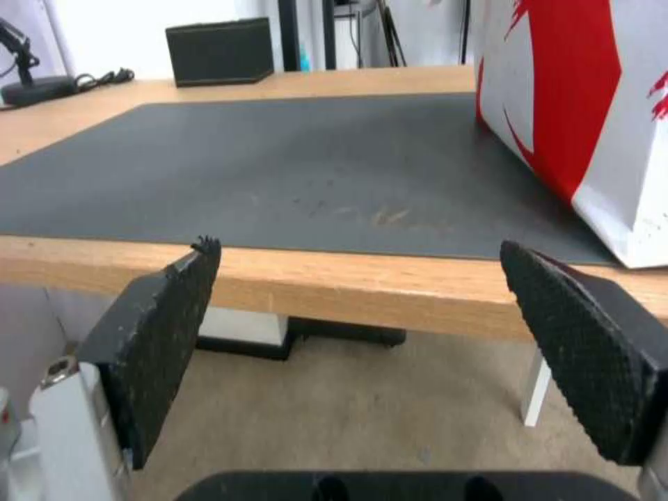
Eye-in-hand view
Q: Camera-to-point at (629, 458) range? In centimeters, please. Tell me briefly.
A: The depth is 7.1 cm.
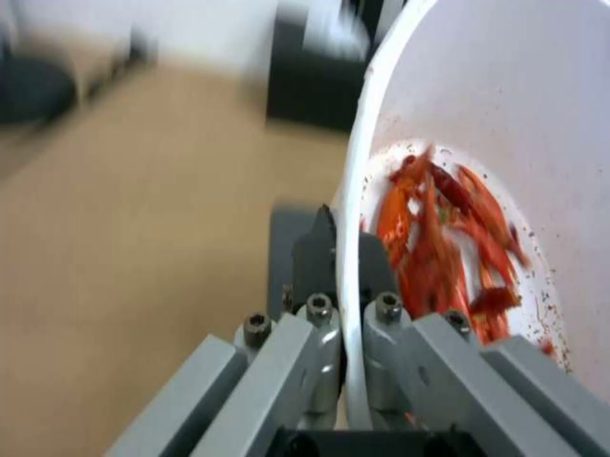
Q: Camera-to-point at (256, 289) range? In centimeters, please. Tell me briefly.
A: The depth is 31.5 cm.
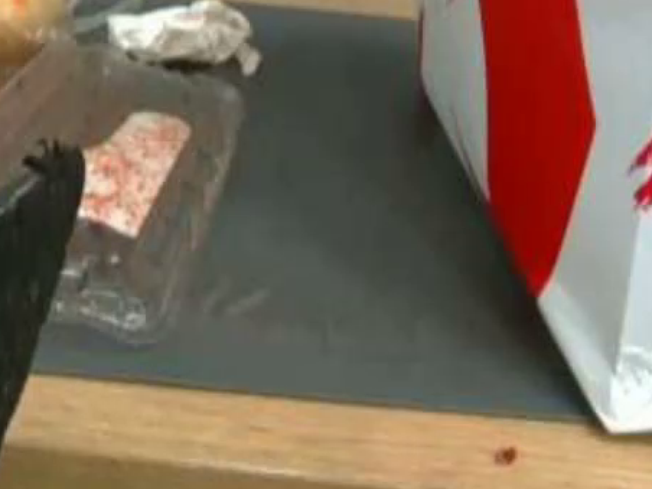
Q: Camera-to-point at (244, 225) range? In centimeters, please. Tell me briefly.
A: The depth is 34.5 cm.
